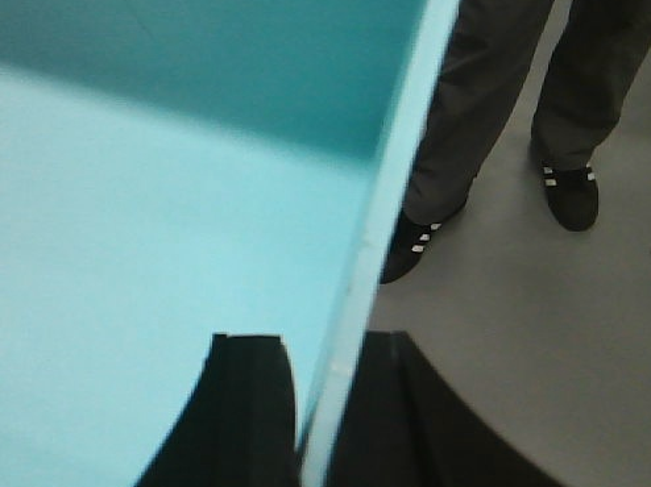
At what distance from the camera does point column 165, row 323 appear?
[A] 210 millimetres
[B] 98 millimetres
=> [A] 210 millimetres
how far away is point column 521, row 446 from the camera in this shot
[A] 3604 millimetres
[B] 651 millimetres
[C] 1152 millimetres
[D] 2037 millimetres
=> [C] 1152 millimetres
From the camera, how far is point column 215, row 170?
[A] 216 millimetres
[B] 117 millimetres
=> [A] 216 millimetres
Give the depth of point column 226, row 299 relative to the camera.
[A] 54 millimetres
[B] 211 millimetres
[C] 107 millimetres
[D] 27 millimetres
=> [B] 211 millimetres
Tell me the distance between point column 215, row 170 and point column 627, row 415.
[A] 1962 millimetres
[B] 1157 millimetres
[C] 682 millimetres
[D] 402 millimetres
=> [B] 1157 millimetres
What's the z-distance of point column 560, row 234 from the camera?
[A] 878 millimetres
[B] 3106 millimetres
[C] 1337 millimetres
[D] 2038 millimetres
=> [C] 1337 millimetres
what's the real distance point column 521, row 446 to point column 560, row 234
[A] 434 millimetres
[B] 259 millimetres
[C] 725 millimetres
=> [A] 434 millimetres
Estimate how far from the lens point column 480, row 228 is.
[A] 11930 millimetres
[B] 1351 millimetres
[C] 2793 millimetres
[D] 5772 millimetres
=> [B] 1351 millimetres
